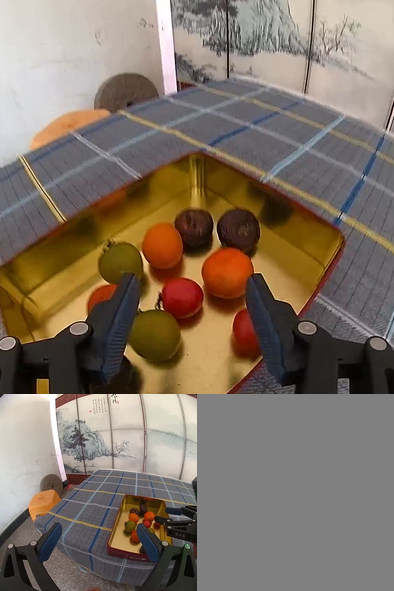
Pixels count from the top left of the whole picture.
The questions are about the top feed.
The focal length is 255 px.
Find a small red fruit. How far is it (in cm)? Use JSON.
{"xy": [182, 298], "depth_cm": 17.1}
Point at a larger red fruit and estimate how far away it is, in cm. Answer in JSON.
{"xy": [244, 333], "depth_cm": 15.3}
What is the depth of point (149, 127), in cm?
41.8
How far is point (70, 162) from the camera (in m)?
0.353
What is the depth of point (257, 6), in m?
0.905
